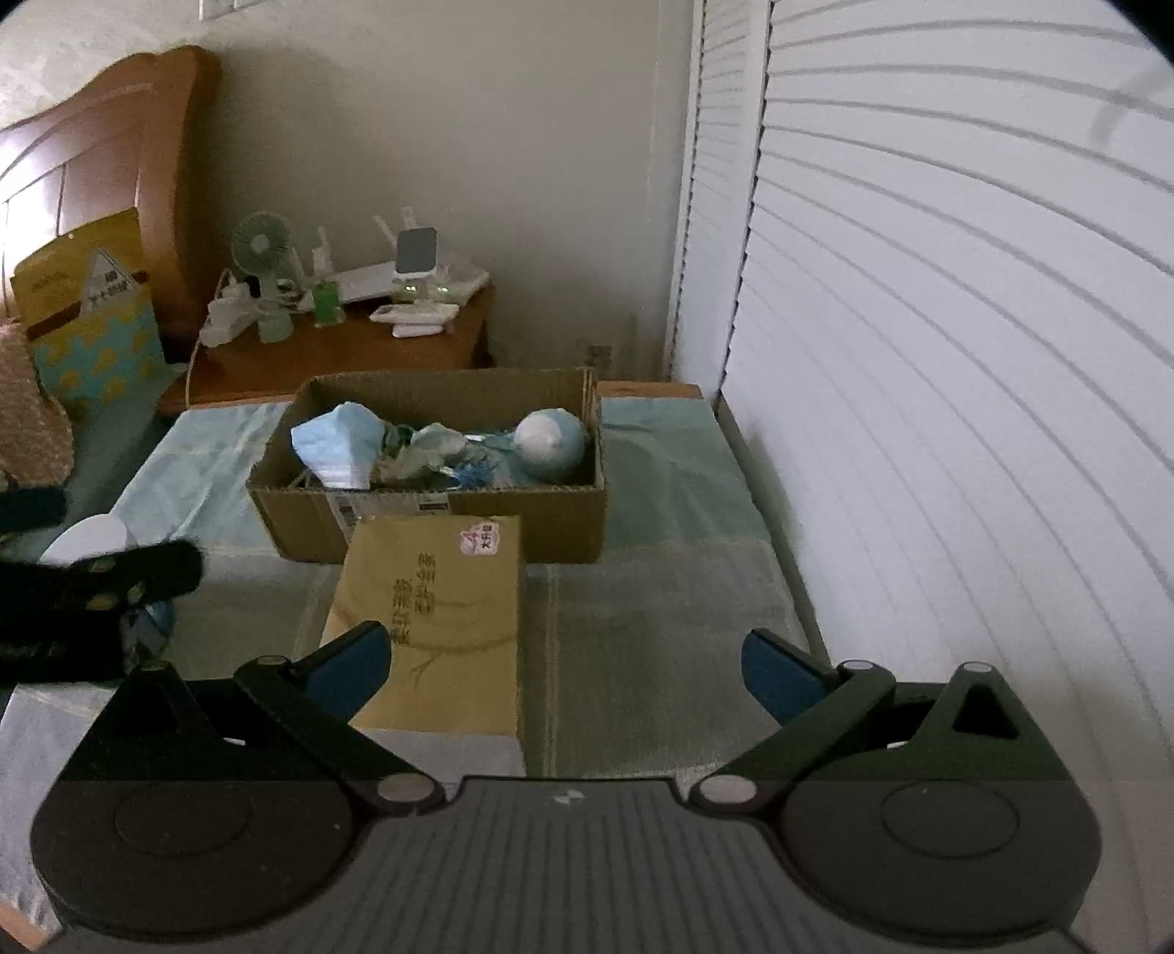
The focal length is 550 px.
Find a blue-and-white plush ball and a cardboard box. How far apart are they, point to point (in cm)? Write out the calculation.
Blue-and-white plush ball: pixel (548, 439), depth ≈ 33.7 cm
Cardboard box: pixel (442, 581), depth ≈ 25.7 cm
Difference in the image plane ≈ 9.1 cm
Depth difference = 33.7 - 25.7 = 8.0 cm
Total distance = √(difference in the image plane² + depth difference²) = √(9.1² + 8.0²) = 12.1 cm
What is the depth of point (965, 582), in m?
0.185
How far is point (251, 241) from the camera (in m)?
0.652
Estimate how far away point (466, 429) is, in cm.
42.2
